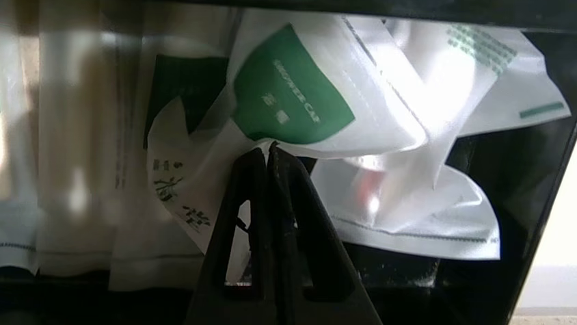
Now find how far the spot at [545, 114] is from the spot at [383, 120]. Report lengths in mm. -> approx. 43 millimeters
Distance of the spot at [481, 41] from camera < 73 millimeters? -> nope
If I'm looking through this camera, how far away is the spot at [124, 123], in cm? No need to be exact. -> approx. 13 centimeters
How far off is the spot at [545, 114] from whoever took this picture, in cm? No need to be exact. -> approx. 13 centimeters
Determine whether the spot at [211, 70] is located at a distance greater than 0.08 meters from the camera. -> yep
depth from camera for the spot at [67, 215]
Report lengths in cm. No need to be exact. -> approx. 14 centimeters
